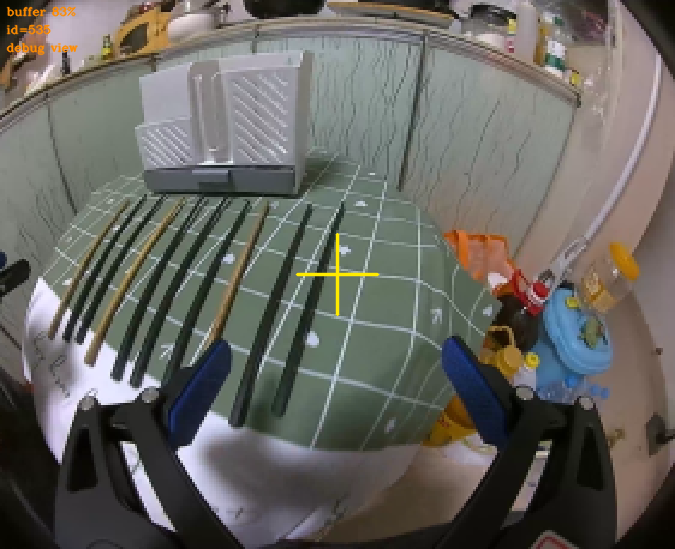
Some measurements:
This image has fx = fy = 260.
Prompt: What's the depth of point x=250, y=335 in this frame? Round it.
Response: Depth: 17 centimeters.

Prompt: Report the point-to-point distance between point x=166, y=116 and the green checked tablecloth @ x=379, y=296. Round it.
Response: approx 35 centimeters

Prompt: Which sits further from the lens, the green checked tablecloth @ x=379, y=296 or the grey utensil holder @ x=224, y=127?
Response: The farther one is the grey utensil holder.

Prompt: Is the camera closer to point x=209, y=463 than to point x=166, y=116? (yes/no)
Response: yes

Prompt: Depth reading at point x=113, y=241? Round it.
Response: Point x=113, y=241 sits about 23 centimeters away.

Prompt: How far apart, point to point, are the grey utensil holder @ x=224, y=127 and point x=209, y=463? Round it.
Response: Looks like 32 centimeters.

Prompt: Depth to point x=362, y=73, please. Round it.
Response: The camera is 50 centimeters from point x=362, y=73.

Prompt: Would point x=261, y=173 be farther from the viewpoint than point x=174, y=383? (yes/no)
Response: yes

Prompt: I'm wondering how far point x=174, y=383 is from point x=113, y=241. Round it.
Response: Just about 28 centimeters.

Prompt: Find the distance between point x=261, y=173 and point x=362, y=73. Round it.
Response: 46 centimeters

